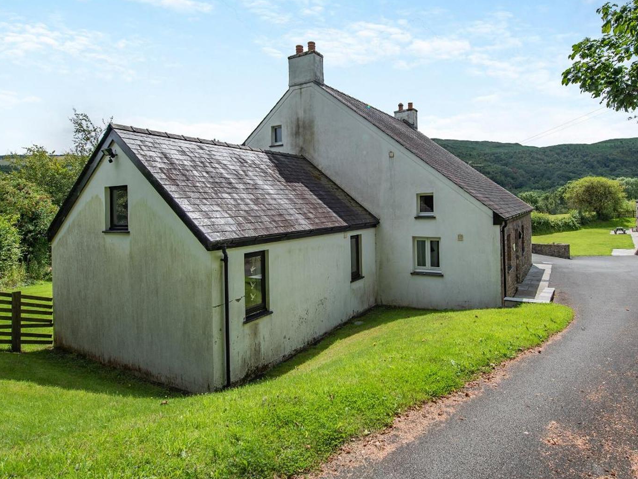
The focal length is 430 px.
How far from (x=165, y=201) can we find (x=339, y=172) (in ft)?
27.0

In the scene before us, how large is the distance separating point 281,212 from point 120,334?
197 inches

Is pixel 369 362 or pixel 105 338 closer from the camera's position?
pixel 369 362

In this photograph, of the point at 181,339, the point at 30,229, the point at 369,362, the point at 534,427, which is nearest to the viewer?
the point at 534,427

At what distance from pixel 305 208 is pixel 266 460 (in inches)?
341

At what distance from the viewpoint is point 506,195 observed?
71.6 ft

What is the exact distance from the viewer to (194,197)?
10.3 meters

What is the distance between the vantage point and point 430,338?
9.96m

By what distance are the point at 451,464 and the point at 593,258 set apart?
31.6 meters

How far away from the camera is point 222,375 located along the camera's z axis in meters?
9.79

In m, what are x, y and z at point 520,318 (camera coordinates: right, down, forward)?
(5.57, 2.14, 11.52)

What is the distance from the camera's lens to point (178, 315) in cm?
1016

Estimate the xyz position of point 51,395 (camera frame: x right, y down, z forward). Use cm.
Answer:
(-520, 302, 928)

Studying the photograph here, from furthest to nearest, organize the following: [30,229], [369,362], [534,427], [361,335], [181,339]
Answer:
[30,229] → [361,335] → [181,339] → [369,362] → [534,427]

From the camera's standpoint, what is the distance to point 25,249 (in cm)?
3208

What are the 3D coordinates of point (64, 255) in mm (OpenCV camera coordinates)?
(-6969, 368, 12665)

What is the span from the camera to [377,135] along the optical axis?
15790 millimetres

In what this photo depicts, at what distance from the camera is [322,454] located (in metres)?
5.48

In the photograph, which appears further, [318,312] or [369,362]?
[318,312]

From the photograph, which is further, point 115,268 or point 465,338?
point 115,268

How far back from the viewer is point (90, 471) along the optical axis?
4985 mm

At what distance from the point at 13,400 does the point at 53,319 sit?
16.0ft

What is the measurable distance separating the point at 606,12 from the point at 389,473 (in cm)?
934
